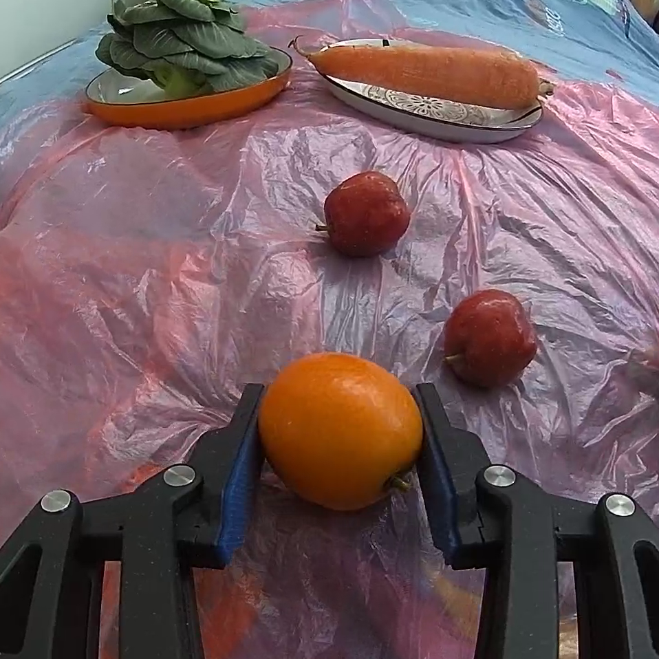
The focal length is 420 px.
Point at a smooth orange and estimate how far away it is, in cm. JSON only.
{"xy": [341, 432], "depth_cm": 8.9}
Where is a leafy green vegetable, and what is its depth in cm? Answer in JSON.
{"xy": [179, 40], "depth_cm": 24.9}
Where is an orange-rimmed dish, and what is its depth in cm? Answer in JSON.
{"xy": [190, 109], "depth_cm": 24.3}
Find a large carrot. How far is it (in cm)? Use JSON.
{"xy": [424, 74], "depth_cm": 27.6}
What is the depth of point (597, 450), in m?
0.120
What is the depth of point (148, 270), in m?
0.144
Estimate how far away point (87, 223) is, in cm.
16.2
